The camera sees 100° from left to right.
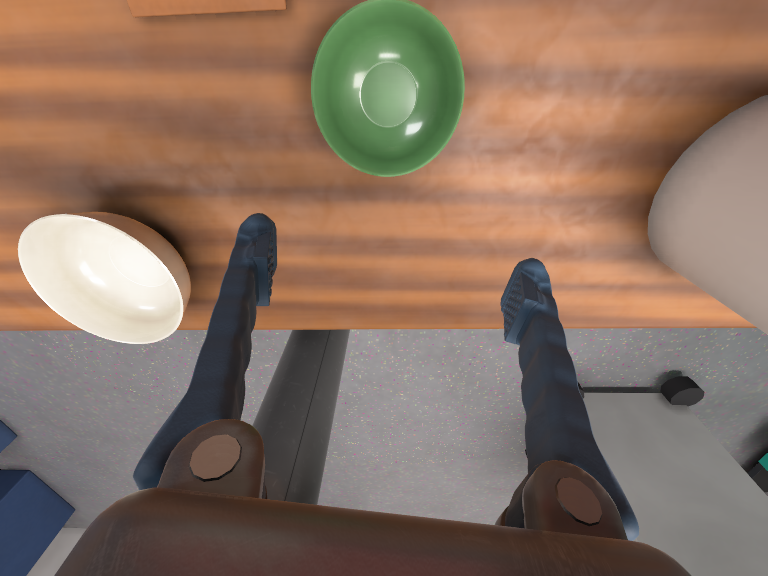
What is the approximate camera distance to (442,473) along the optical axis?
2.13m

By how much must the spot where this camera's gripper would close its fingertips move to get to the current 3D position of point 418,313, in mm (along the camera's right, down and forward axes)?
(37, 46, 223)

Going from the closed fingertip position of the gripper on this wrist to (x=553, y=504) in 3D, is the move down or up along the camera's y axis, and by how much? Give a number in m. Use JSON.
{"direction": "down", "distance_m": 0.059}

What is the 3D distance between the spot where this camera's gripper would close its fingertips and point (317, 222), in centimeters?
18.8

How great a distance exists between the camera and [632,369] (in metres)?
1.56

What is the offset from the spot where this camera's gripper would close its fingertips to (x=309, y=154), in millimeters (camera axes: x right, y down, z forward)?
(-76, -111, 127)

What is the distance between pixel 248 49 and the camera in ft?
0.86

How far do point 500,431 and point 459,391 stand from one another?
434mm

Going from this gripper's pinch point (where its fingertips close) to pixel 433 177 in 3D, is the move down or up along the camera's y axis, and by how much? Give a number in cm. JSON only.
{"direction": "up", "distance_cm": 9.2}

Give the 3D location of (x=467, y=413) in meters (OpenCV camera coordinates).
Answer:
(0.461, 0.693, 1.785)

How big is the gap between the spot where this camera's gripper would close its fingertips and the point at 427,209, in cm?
16.9

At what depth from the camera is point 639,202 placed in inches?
12.47

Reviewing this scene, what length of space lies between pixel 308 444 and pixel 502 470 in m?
1.99

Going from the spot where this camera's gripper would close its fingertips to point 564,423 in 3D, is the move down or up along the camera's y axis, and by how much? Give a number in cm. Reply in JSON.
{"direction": "down", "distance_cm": 5.2}

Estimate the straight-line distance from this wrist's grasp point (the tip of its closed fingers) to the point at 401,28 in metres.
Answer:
0.18

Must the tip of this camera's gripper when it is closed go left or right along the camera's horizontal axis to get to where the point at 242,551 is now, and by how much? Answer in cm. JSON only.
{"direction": "left", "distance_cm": 2.6}

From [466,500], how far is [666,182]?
2.60 m

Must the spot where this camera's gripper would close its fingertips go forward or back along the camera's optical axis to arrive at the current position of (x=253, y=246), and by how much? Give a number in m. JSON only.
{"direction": "back", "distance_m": 0.036}

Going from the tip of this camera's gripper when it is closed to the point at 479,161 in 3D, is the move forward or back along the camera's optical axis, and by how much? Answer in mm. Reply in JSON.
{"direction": "forward", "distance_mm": 125}

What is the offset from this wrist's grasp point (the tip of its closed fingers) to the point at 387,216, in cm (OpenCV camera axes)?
(-0.2, -5.9, 15.7)
